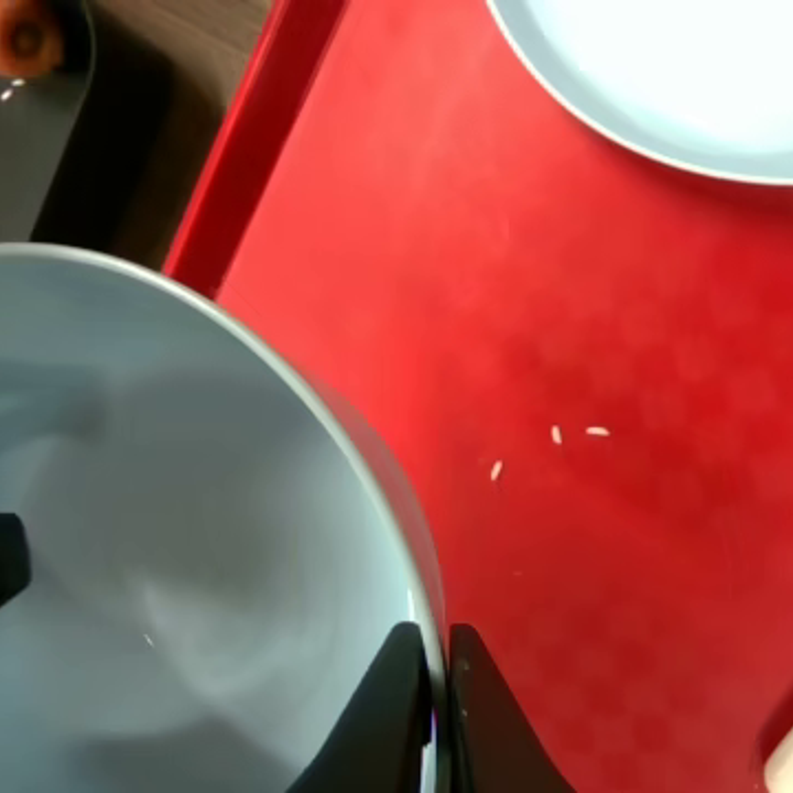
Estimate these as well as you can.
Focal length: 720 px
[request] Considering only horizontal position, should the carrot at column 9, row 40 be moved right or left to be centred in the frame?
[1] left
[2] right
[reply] [2] right
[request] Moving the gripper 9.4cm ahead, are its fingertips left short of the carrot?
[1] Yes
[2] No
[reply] [1] Yes
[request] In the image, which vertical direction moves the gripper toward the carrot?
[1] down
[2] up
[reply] [2] up
